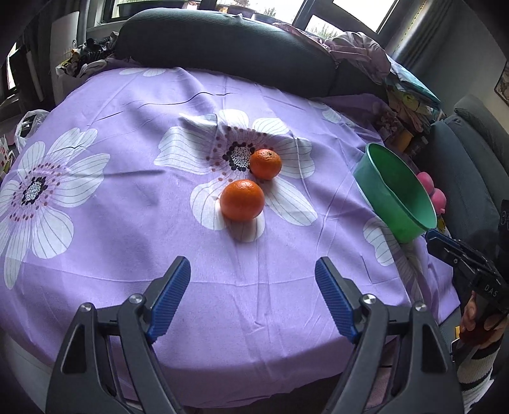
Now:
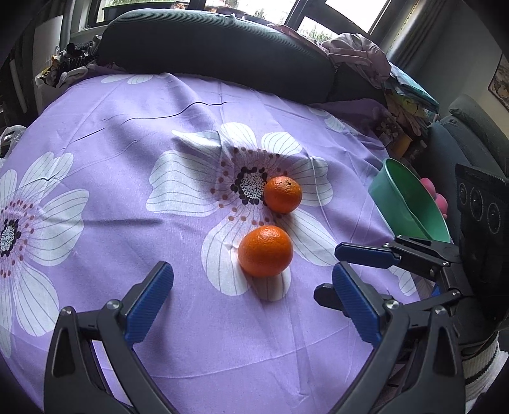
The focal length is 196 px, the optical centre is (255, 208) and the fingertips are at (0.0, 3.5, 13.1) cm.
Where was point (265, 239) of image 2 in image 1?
[241, 187]
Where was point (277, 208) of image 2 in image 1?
[260, 174]
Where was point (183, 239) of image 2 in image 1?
[178, 184]
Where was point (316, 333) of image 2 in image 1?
[280, 275]
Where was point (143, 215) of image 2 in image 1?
[151, 168]
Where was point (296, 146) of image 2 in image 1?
[284, 128]
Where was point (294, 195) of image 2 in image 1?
[273, 163]
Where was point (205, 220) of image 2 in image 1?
[198, 176]
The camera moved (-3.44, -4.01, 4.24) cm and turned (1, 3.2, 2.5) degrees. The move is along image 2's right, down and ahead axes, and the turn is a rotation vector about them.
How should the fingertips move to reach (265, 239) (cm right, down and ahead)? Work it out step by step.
Same point in image 1: (241, 187)
Lens distortion: small
Corrected for the turn = (241, 187) rotated by (-1, -3.2, -2.5) degrees = (229, 191)
Shift in y = 191 − 239 = -48 px
Pixels from centre = 191 − 208 = -17 px
Depth = (focal length × move down − pixels from centre × move ahead) ÷ shift = (196 × (-4.01) − (-17) × 4.24) ÷ (-48) = (-785.96 − (-72.08)) ÷ (-48) = -713.88 ÷ (-48) = 14.9 cm
Right of the camera = (x − centre x) × depth ÷ focal length = (265 − 255) × 14.9 ÷ 196 = 0.8 cm
Down from the camera = (y − centre y) × depth ÷ focal length = (239 − 208) × 14.9 ÷ 196 = 2.4 cm
From the fingertips = (right, down, depth) − fingertips = (0.8, 2.4, 14.9) − (0.0, 3.5, 13.1) = (0.8, -1.1, 1.8) cm
Between the fingers? no
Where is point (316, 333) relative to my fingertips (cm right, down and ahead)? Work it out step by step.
Same point in image 1: (280, 275)
Lens distortion: too large to triangulate
Estimated depth ≈ 13.5 cm
Right of the camera ≈ 5.2 cm
Down from the camera ≈ 10.6 cm
From the fingertips = (right, down, depth) − fingertips = (5.2, 10.6, 13.5) − (0.0, 3.5, 13.1) = (5.2, 7.1, 0.4) cm
Between the fingers? no
